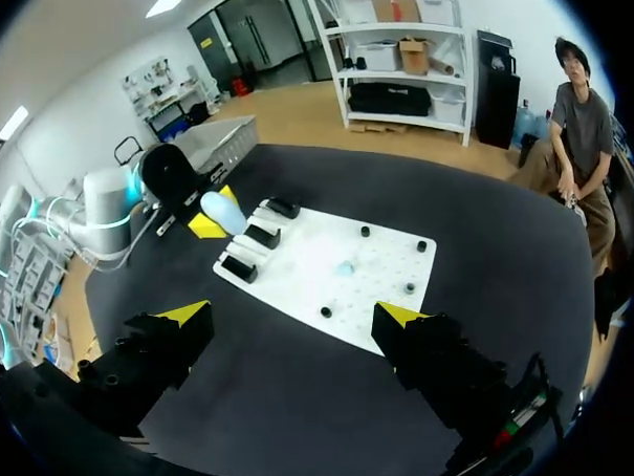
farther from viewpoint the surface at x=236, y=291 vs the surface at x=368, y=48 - The surface at x=368, y=48.
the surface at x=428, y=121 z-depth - 155 centimetres.
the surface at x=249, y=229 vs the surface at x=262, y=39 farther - The surface at x=262, y=39.
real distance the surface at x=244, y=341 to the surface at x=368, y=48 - 191 centimetres.
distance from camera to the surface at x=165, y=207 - 25 centimetres.
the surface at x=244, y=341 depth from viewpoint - 26 centimetres.
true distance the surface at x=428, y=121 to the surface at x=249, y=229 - 190 centimetres.
